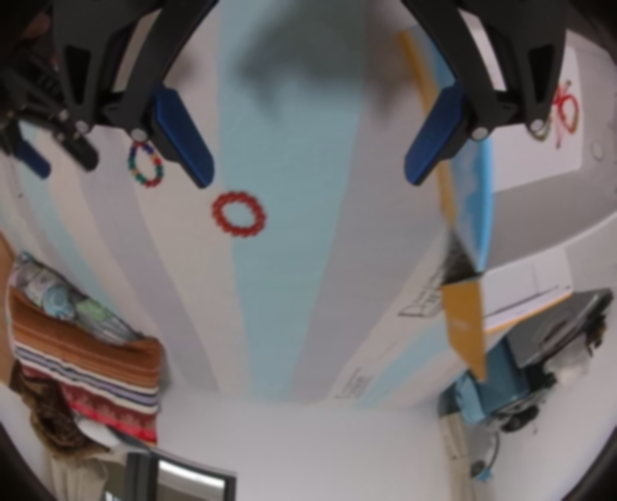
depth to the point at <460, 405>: 74.0 cm
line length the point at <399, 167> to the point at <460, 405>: 111.9 cm
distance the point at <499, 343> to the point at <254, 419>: 107.2 cm
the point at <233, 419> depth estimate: 79.7 cm
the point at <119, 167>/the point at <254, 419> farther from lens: The point at <254, 419>
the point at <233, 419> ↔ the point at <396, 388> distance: 70.5 cm
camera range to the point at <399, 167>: 24.7 cm
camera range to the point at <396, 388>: 76.5 cm
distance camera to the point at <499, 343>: 65.5 cm
